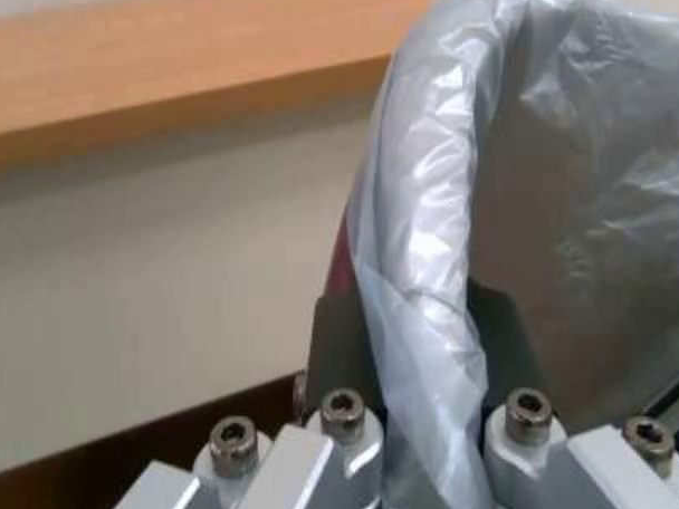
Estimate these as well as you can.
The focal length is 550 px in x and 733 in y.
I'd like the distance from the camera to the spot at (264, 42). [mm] About 354 mm
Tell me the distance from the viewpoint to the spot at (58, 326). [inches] About 12.6 in
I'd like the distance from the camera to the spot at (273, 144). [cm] About 31.9 cm
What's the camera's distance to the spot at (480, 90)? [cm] About 10.8 cm
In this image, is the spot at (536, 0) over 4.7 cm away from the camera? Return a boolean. True
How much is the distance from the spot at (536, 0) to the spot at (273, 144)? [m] About 0.220 m
